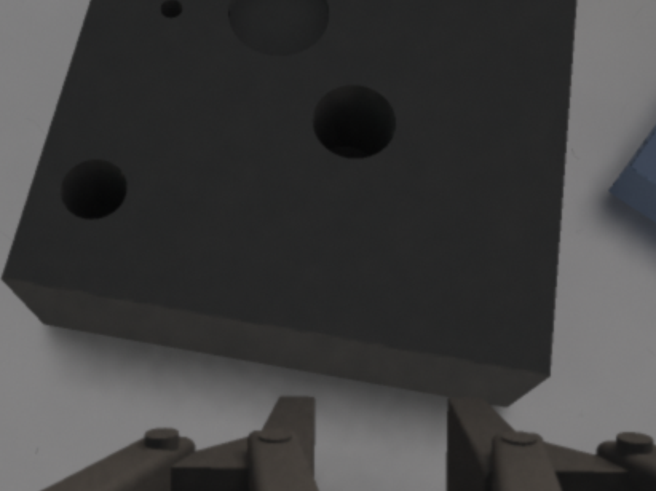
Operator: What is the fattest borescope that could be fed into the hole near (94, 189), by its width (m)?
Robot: 0.019
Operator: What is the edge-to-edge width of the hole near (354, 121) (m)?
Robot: 0.025
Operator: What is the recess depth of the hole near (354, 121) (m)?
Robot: 0.040
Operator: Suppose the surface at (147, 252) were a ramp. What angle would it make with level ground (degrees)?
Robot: 0
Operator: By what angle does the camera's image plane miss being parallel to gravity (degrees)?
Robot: 69
